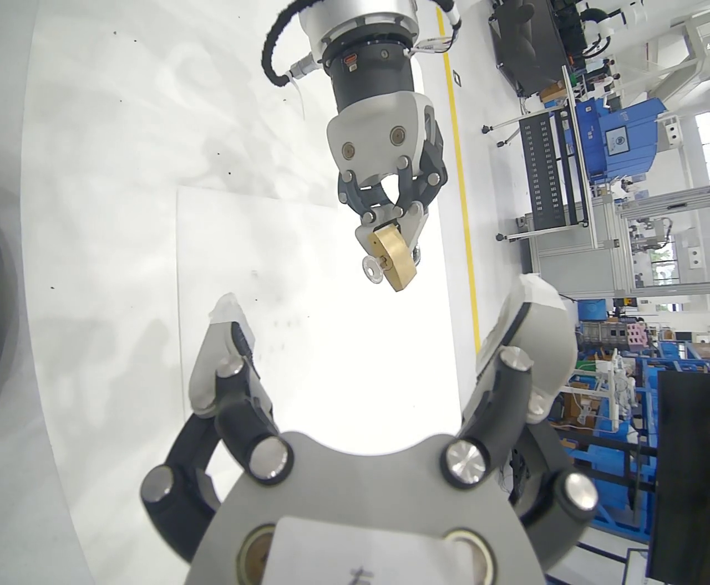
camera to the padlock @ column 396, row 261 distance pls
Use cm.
19.2
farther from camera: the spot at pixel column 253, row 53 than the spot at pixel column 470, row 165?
nope
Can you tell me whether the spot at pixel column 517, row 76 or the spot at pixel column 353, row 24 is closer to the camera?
spot at pixel column 353, row 24
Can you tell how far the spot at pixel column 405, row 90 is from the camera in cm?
17.2
